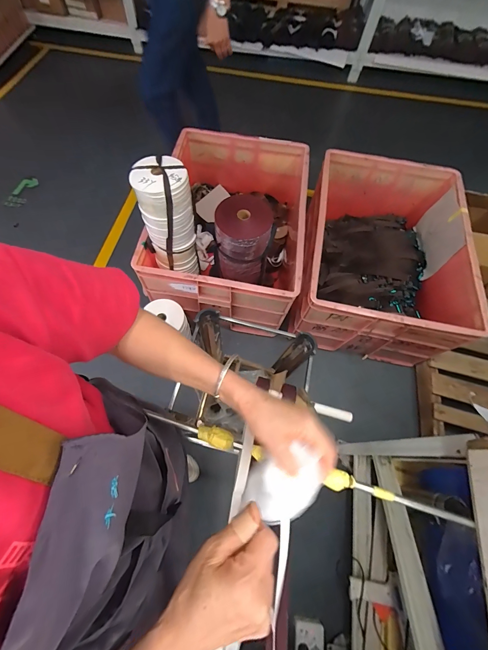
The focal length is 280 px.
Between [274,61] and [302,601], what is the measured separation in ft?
10.147

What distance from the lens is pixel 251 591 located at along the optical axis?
9.09 inches

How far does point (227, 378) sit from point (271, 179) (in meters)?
1.416

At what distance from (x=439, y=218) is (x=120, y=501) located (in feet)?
5.257

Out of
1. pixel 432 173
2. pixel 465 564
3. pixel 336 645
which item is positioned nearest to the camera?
pixel 465 564

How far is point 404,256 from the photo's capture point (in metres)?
1.342

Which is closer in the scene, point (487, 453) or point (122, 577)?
point (122, 577)

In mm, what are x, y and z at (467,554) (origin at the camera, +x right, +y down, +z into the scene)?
(483, 492, 668)

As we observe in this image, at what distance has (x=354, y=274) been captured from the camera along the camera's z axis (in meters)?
1.425

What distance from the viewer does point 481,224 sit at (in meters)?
1.368

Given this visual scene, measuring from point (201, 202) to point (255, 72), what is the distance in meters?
1.512

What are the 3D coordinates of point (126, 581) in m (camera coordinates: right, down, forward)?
(-0.162, 0.350, 0.410)

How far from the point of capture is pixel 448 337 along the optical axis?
1083 millimetres

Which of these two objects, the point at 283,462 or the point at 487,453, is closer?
the point at 283,462

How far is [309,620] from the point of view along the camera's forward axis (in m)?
1.014

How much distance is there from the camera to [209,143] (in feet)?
4.395

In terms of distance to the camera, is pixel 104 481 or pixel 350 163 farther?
pixel 350 163

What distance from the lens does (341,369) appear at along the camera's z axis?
133.4 centimetres

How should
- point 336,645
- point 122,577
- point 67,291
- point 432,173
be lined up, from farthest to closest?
point 432,173, point 336,645, point 122,577, point 67,291

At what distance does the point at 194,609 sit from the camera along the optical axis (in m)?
0.235

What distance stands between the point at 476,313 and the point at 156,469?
3.859 ft

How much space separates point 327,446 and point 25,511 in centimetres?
26.2

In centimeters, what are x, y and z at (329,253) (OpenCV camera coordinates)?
(45.8, -39.6, 151.4)
